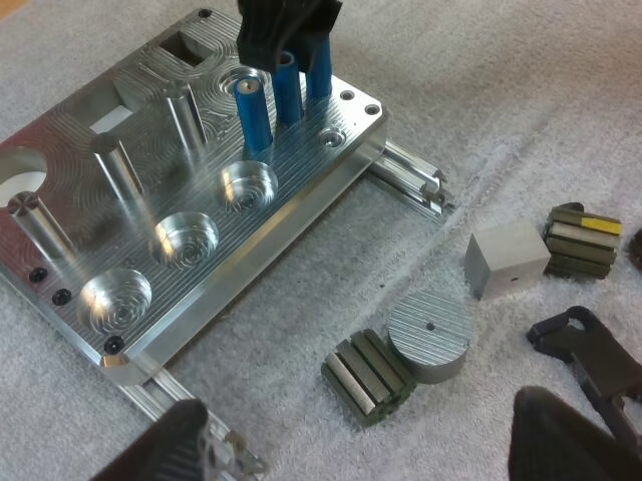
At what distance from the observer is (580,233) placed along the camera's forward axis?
0.374 m

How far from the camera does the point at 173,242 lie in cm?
35.4

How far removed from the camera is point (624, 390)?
1.109 feet

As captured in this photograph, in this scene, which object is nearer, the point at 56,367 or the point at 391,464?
the point at 391,464

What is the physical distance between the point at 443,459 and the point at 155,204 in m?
0.220

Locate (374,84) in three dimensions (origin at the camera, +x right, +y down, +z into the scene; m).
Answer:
(0.033, -0.135, 0.493)

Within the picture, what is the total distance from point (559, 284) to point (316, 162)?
0.172m

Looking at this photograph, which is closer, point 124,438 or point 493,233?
point 124,438

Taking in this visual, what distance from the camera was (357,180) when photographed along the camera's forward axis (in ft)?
1.443

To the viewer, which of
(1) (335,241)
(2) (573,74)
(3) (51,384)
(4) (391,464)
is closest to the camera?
(4) (391,464)

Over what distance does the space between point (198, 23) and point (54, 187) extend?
0.544 feet

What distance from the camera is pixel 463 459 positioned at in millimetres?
336

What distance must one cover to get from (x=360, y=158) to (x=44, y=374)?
0.774 feet

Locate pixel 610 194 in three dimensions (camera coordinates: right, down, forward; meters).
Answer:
(0.192, -0.040, 0.429)

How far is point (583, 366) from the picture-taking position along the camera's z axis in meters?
0.348

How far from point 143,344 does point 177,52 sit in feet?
0.753

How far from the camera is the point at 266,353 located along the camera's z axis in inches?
14.62

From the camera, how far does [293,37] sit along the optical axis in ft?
1.117

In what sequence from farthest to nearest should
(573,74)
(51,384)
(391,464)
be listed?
(573,74)
(51,384)
(391,464)

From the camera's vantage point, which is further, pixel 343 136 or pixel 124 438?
pixel 343 136

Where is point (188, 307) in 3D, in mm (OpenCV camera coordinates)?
(-79, 30, 333)

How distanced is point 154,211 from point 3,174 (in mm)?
113

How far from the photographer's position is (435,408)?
351 mm
